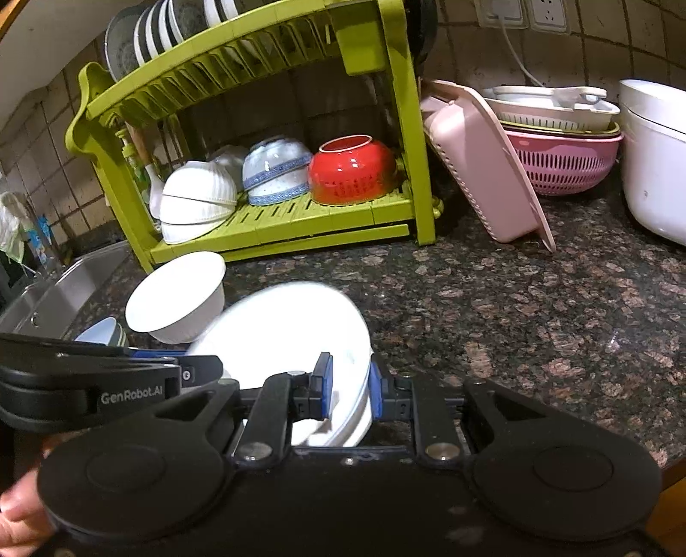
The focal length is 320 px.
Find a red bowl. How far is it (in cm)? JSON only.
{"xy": [353, 169], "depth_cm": 34.7}
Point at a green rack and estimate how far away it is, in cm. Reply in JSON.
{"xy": [275, 37], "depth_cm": 27.5}
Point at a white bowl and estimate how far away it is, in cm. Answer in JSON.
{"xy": [177, 300], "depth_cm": 33.7}
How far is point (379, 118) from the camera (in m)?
0.54
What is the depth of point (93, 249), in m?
0.73
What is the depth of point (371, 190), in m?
0.36
